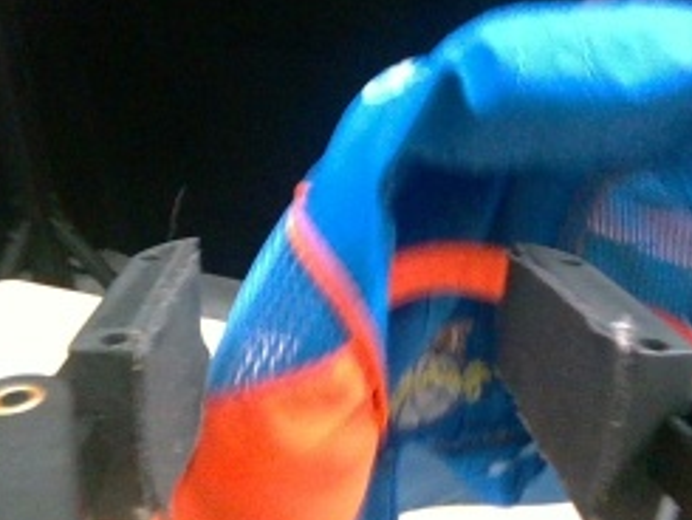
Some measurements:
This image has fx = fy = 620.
Question: Pick the nearer of the spot at pixel (156,86) and the cloth at pixel (546,142).
Answer: The cloth at pixel (546,142).

Question: Which would the camera see as farther away: the spot at pixel (249,300) or the spot at pixel (687,139)?
Answer: The spot at pixel (687,139).

Question: What is the distance between the camera and the spot at pixel (275,323)?
Answer: 96 millimeters.

Question: In the actual world, the spot at pixel (249,300) is how far from the cloth at pixel (546,142)?
Answer: 53 millimeters.

Question: between the spot at pixel (591,442) and the spot at pixel (540,35) which is further from camera
Answer: The spot at pixel (540,35).

